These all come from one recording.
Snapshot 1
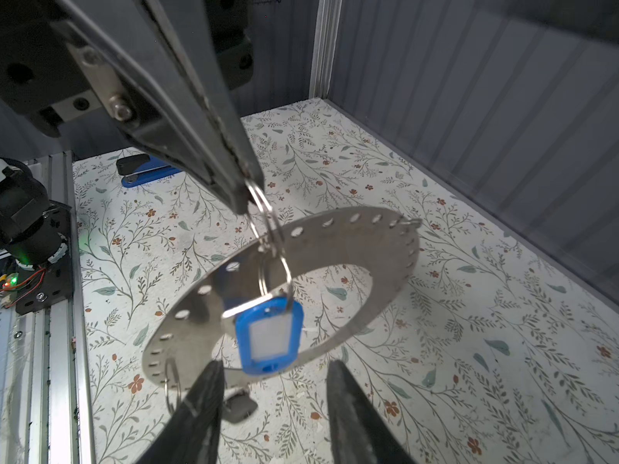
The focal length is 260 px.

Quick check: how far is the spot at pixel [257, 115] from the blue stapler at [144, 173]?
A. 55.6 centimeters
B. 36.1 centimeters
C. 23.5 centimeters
B
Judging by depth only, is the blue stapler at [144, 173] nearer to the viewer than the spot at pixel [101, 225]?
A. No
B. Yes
A
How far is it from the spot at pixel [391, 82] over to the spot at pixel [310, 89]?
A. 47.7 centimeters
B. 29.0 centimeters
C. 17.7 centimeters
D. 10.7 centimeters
B
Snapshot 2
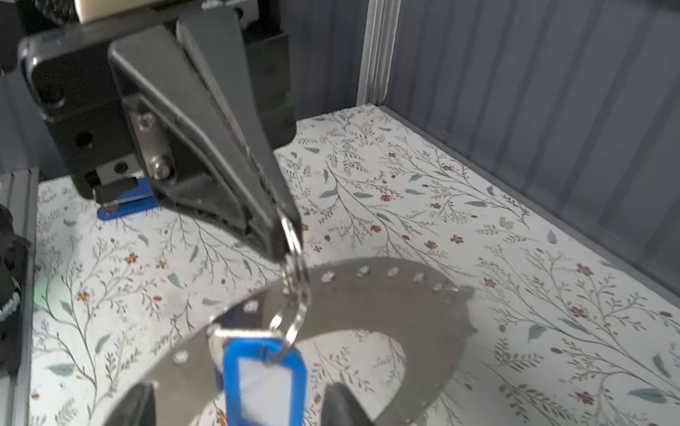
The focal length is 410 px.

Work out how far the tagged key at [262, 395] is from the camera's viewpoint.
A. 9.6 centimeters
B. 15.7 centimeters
A
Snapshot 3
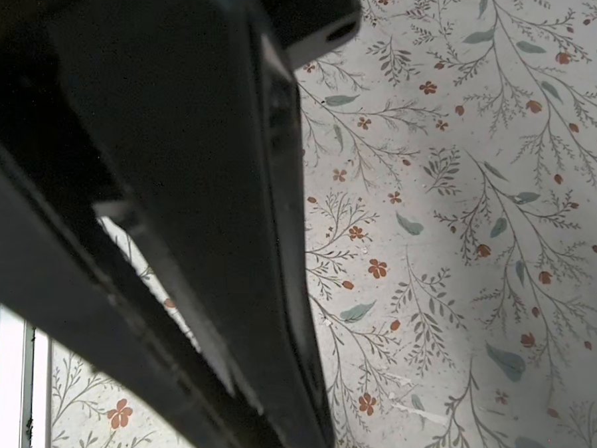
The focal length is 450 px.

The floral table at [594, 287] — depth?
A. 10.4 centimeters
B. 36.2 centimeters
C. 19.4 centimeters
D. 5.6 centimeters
B
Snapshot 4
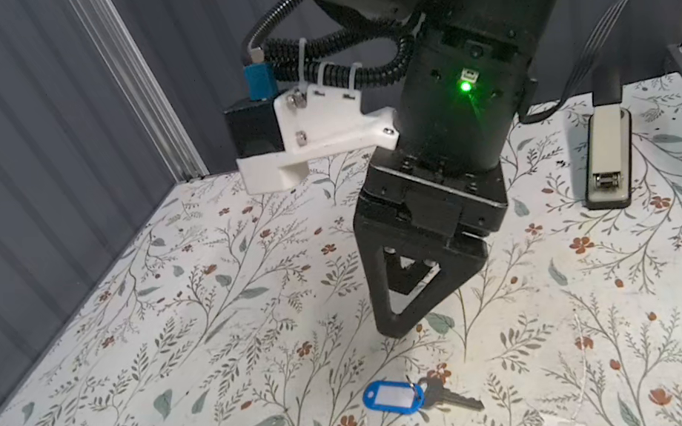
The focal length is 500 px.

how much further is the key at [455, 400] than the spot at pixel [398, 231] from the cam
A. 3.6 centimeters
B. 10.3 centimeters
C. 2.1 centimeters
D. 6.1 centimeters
B
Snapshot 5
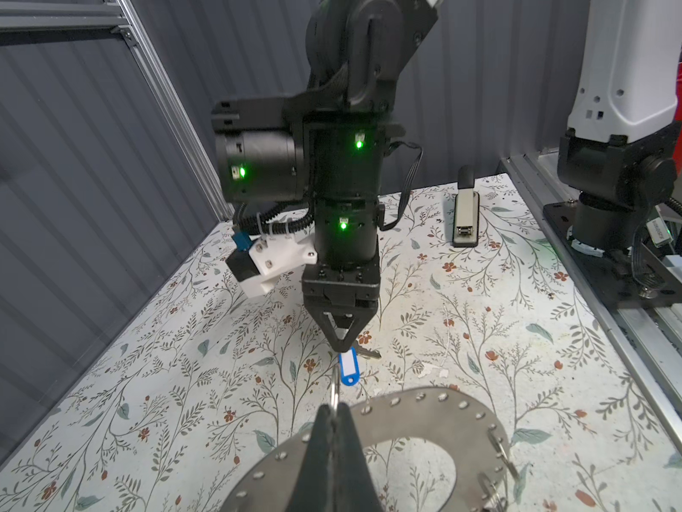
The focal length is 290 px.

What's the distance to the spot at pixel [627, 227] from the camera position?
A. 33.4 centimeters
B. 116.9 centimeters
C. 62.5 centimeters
A
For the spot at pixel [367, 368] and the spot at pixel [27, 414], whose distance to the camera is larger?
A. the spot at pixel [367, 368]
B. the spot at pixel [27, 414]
B
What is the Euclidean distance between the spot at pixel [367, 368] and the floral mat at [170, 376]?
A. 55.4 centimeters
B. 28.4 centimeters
B
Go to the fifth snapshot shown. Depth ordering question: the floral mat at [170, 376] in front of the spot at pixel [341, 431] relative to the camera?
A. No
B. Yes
A
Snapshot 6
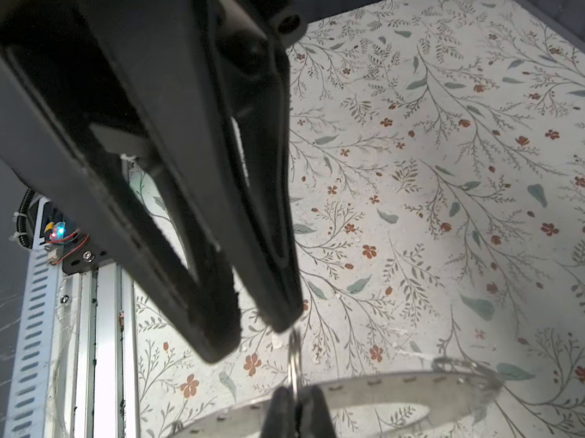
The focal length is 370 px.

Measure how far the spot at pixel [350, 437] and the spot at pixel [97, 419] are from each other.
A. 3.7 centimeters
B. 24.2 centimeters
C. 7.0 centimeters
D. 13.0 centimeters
B
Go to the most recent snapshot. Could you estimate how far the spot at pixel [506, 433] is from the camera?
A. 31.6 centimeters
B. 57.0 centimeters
A
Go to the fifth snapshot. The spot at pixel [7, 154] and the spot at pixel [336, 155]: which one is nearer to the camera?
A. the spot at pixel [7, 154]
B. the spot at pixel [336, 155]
B
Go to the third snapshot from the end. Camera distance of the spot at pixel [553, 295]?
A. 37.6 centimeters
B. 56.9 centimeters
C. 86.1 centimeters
A
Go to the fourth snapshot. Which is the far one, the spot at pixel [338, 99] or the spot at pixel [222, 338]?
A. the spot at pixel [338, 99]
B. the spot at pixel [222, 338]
B
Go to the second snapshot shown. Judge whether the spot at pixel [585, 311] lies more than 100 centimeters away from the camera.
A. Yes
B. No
B
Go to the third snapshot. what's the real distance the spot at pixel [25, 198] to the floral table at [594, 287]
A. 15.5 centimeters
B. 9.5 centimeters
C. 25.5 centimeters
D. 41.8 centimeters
D
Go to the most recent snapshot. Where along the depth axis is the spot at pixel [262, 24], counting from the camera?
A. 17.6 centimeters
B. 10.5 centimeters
B
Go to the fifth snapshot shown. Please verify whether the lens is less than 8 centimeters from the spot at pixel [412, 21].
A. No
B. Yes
A
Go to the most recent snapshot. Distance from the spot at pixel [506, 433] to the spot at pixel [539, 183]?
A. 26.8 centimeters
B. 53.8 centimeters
A
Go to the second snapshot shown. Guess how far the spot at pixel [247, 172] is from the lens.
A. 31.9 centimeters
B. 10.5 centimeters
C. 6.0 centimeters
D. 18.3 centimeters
B
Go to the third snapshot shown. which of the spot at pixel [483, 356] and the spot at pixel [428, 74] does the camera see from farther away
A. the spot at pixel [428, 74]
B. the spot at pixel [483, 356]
A
